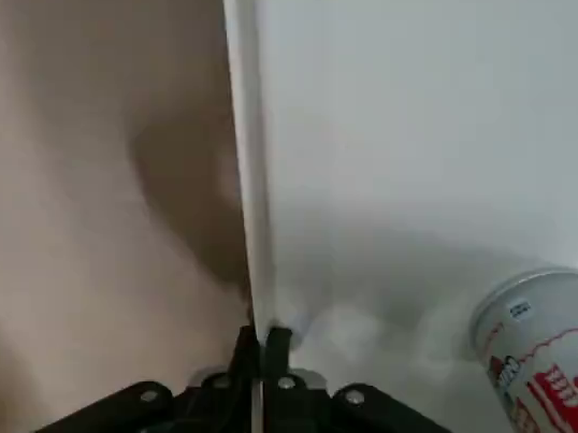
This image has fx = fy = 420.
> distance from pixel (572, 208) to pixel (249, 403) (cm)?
11.8
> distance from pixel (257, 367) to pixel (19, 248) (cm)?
9.2
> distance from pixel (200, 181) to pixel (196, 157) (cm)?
0.8
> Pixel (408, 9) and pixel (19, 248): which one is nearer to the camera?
pixel (408, 9)
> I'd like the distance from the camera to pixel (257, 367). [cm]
14.0
